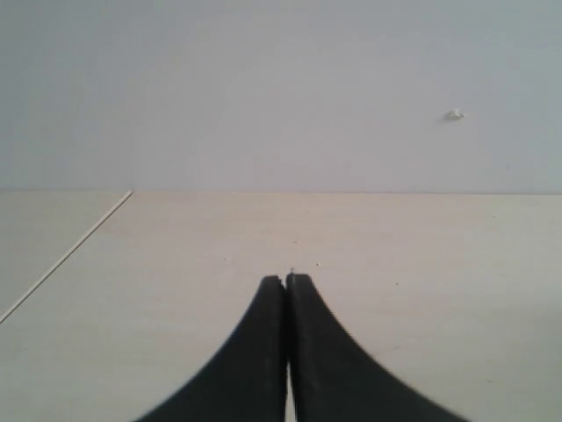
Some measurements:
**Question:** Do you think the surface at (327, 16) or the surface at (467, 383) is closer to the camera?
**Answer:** In the comparison between the surface at (327, 16) and the surface at (467, 383), the closer to the camera is the surface at (467, 383).

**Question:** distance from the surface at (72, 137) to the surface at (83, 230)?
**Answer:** From the surface at (72, 137) to the surface at (83, 230) it is 168mm.

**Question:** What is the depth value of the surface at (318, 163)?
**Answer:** Looking through the camera, the surface at (318, 163) is about 668mm away.

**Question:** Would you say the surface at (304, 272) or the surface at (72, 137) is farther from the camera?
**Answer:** Out of the surface at (304, 272) and the surface at (72, 137), the one further from the camera is the surface at (72, 137).

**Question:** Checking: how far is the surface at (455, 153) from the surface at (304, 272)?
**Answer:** Measured in 3D, the distance from the surface at (455, 153) to the surface at (304, 272) is 305mm.

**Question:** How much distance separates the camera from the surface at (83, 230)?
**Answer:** Relative to the camera, the surface at (83, 230) sits at a depth of 619mm.

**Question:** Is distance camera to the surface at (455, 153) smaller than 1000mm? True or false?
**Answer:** True.

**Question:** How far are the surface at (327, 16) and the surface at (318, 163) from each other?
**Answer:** Measured point to point, the surface at (327, 16) and the surface at (318, 163) are 212mm apart.

